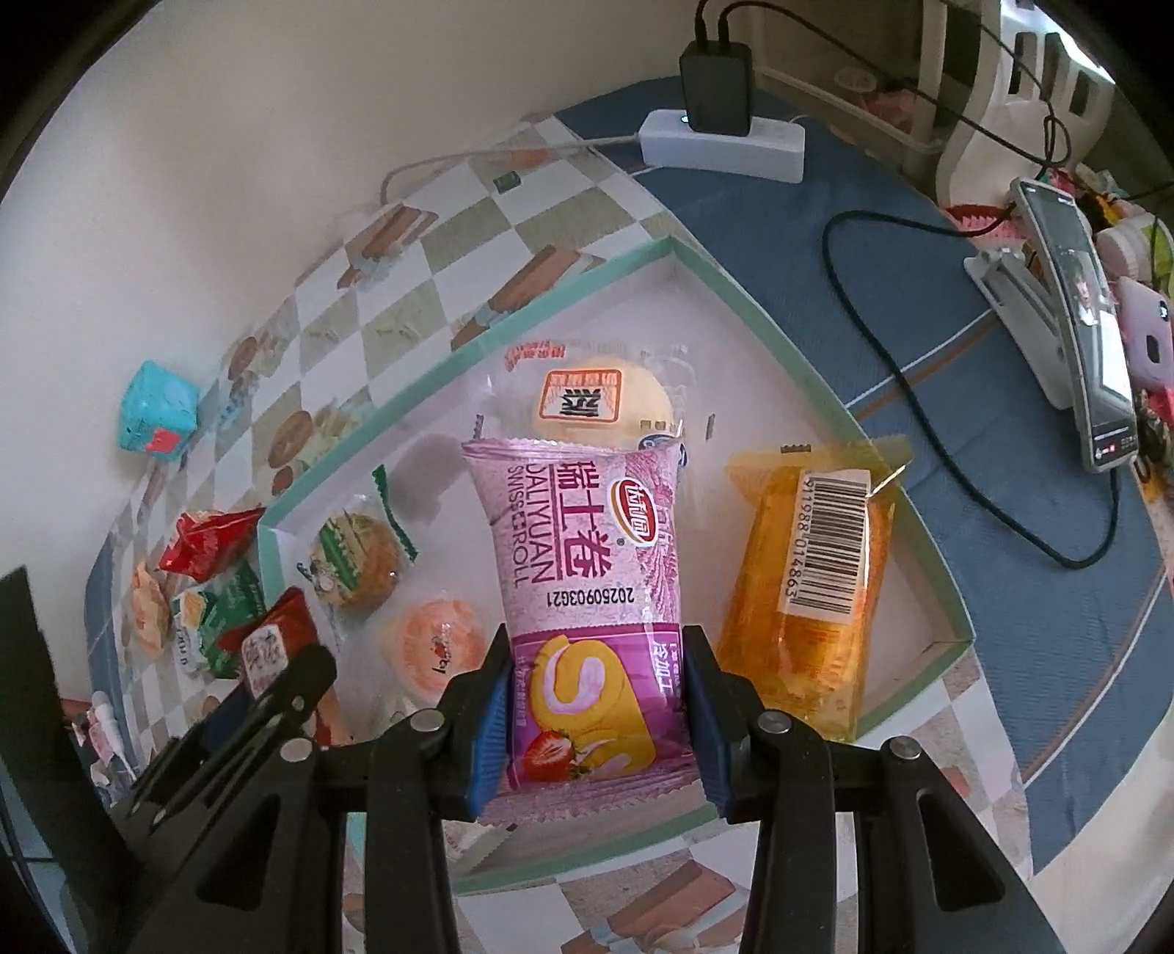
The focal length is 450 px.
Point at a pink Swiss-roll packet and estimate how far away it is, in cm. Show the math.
Pixel: (580, 521)
Opposite edges: (507, 625), (680, 617)
Size in the image = √((680 − 507)² + (625 − 617)²) = 173 px
Actual size ≈ 3.9 cm
Depth = focal length × actual size / size in the image = 450 × 3.9 / 173 = 10.1 cm
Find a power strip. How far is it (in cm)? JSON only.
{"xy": [772, 150], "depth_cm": 20.6}
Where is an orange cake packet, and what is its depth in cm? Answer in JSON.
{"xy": [797, 627], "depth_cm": 12.5}
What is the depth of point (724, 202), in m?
0.230
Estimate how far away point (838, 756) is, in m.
0.067
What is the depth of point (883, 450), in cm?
13.4
